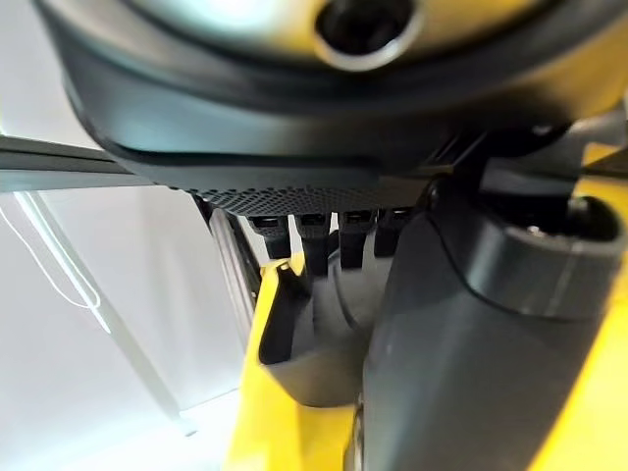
Query: Distance of the spot at (193, 174) from the lens (metres)? Just the number.
Result: 0.065
Query: Which one is closer to the lens, the spot at (347, 330) or the spot at (378, 375), in this image?
Result: spot at (378, 375)
Query: Depth to the spot at (504, 276), please. Give it in metres. Just the number.
Result: 0.053
Query: Looking at this photo, what's the depth of the spot at (522, 372) (metres)? Just the number.
Result: 0.063
